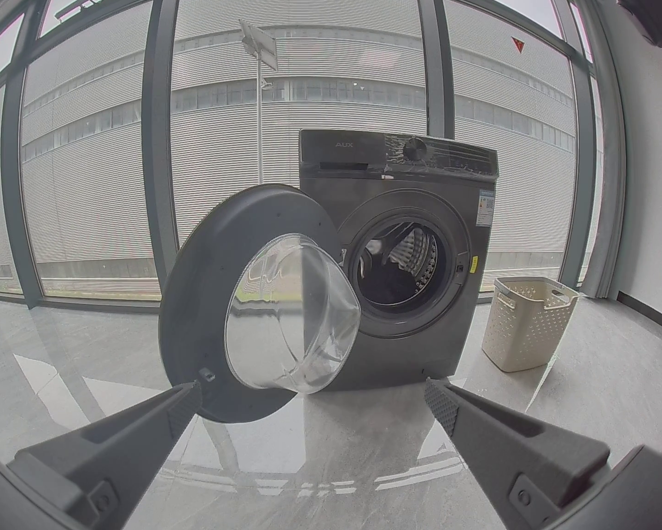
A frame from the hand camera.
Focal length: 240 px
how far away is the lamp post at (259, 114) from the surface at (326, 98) ~34.3 centimeters.
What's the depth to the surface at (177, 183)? ~108.3 centimeters.
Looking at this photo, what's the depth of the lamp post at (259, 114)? ~102.4 centimeters.
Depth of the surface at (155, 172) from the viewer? ~92.9 centimeters.
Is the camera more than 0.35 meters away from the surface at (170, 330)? No.
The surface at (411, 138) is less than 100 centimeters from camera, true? Yes.
